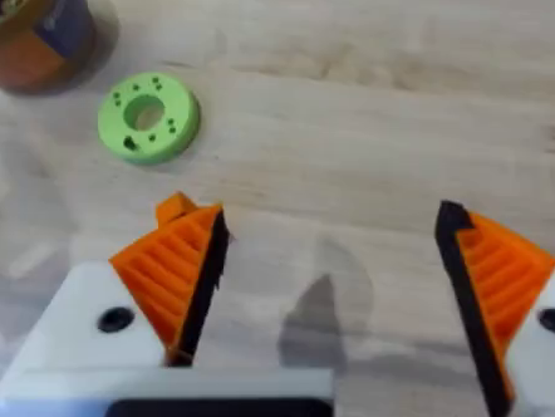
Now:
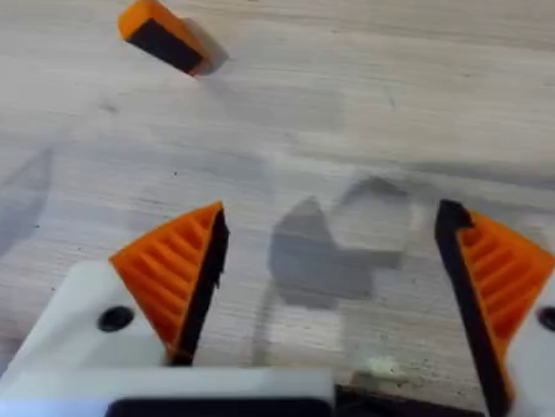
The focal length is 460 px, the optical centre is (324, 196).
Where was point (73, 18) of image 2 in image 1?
[110, 201]
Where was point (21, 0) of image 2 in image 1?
[70, 185]
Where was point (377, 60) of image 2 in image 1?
[358, 248]
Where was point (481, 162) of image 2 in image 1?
[447, 338]
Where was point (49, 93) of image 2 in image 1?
[76, 261]
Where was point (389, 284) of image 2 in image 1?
out of view
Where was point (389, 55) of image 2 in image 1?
[369, 245]
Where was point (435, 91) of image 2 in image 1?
[406, 275]
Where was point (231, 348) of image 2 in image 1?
out of view
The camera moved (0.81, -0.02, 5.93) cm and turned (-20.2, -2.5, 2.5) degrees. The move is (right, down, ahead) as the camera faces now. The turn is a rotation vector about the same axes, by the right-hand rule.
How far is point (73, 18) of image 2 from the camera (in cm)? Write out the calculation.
Match in image 1: (110, 201)
Lens distortion: small
With the camera's turn undone = (110, 201) rotated by (20.2, 2.5, -2.5) degrees = (120, 44)
Disparity in x = 120 - 73 = 47 px
Pixels from centre = 120 - 324 = -204 px
Depth = (focal length * move right - pixels from centre * move ahead) / disparity = (460 * 0.81 - (-204) * 5.93) / 47 = (372.6 - (-1209.72)) / 47 = 1582.32 / 47 = 33.7 cm
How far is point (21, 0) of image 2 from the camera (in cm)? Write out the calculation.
Match in image 1: (70, 185)
Lens distortion: small
With the camera's turn undone = (70, 185) rotated by (20.2, 2.5, -2.5) degrees = (75, 28)
Disparity in x = 75 - 21 = 54 px
Pixels from centre = 75 - 324 = -249 px
Depth = (focal length * move right - pixels from centre * move ahead) / disparity = (460 * 0.81 - (-249) * 5.93) / 54 = (372.6 - (-1476.57)) / 54 = 1849.17 / 54 = 34.2 cm
